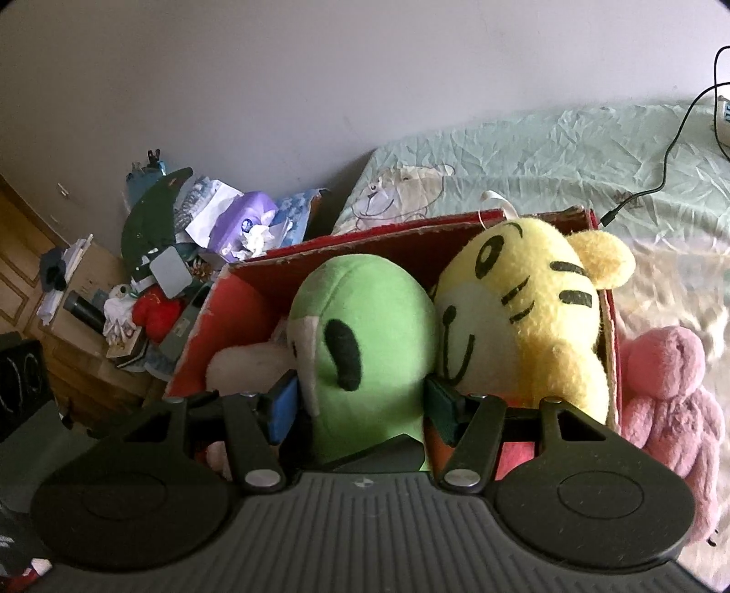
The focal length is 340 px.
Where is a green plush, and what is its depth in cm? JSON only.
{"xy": [361, 332], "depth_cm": 12.0}
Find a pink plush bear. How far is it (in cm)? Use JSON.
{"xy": [655, 361], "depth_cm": 15.2}
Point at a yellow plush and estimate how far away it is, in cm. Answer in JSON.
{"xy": [515, 299], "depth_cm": 11.8}
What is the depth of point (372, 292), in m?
0.127
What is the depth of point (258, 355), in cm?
24.7
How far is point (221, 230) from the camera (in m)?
0.574
